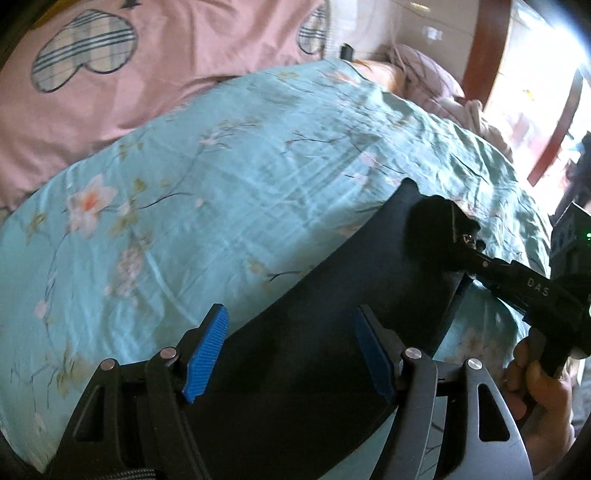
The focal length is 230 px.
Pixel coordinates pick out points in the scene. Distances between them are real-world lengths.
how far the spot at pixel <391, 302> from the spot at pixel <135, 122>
I'd say 49.1 centimeters.
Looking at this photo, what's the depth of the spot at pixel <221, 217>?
Looks like 22.2 centimeters.
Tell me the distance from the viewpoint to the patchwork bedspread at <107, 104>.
This image doesn't seem to have a patchwork bedspread in it.
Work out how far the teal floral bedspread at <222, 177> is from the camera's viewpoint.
That's 24.7 centimeters.
